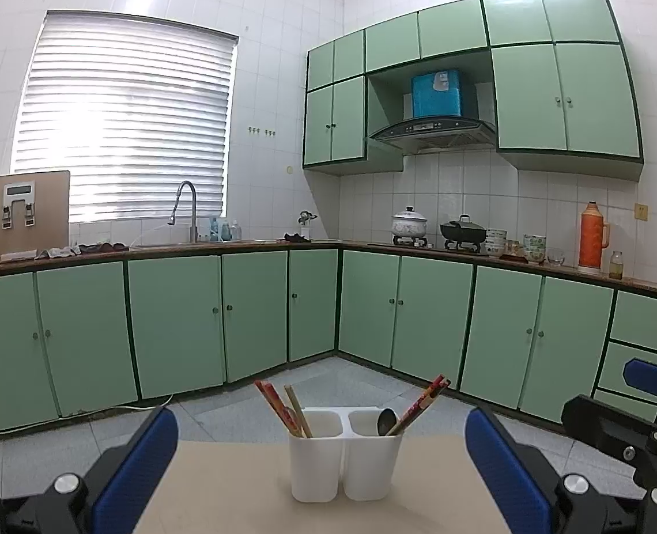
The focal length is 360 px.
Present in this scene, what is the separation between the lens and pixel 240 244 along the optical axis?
6.115 ft

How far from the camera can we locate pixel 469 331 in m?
1.728

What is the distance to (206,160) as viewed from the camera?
220.8 centimetres

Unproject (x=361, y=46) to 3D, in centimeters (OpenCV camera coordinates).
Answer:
(24.1, -163.3, 224.6)

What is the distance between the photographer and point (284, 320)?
6.801ft

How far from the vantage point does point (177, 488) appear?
16.32 inches

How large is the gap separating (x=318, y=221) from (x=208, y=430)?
1943mm

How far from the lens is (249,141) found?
2.419m

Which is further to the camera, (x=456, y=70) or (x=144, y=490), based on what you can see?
(x=456, y=70)

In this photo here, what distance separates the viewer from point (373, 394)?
1865 mm

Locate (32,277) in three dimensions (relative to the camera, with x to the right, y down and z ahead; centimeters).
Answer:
(-122.9, -0.6, 110.0)

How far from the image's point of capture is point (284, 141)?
262.7cm

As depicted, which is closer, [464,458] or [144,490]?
[144,490]

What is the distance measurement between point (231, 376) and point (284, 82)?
2.216 m

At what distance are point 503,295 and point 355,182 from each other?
1.755 m

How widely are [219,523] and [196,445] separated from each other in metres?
0.200

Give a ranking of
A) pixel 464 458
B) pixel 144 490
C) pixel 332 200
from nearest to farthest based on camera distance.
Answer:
pixel 144 490
pixel 464 458
pixel 332 200

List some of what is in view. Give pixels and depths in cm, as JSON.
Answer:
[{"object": "white holder", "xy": [347, 466], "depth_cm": 42.1}]
